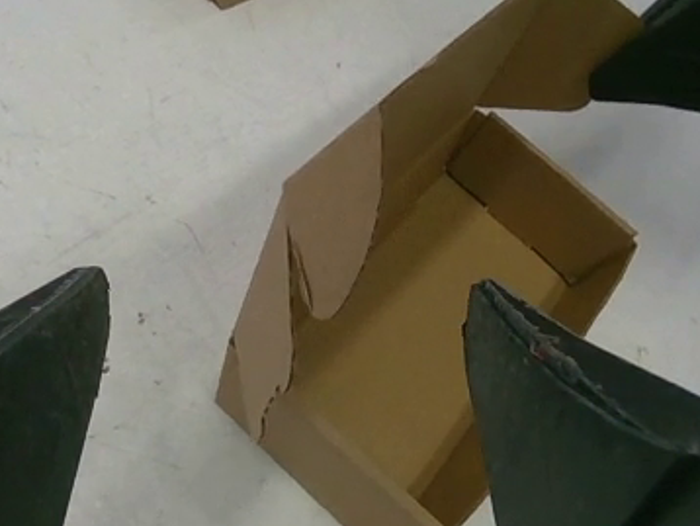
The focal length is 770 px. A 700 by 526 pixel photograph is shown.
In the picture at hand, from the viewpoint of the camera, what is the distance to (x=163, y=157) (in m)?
0.358

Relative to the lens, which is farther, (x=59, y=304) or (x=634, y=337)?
(x=634, y=337)

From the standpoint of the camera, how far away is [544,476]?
10.1 centimetres

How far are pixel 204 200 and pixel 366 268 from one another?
0.269 ft

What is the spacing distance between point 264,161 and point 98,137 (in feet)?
0.263

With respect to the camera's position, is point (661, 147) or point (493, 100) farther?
point (661, 147)

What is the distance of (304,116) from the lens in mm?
399

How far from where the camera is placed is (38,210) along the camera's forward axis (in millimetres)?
323

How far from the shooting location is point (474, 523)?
1.069 ft

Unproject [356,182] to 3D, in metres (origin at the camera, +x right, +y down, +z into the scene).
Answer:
(0.002, -0.020, 0.190)

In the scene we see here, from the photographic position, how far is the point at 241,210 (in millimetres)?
358

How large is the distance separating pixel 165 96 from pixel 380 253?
0.132 meters

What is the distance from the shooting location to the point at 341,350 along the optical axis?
339 mm

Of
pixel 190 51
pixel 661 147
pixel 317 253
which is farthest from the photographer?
pixel 661 147

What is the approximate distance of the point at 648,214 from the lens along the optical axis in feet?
1.478

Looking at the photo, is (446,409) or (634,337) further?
(634,337)

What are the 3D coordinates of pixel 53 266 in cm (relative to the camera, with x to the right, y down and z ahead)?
(-12.3, 0.2, 31.4)

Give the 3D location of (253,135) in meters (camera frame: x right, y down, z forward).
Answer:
(-0.049, -0.064, 0.382)

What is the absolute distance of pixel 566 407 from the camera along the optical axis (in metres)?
0.092

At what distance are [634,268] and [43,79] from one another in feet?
1.055

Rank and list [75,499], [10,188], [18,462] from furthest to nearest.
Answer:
[10,188]
[75,499]
[18,462]

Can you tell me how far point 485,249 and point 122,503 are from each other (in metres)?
0.210

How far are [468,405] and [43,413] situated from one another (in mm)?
255
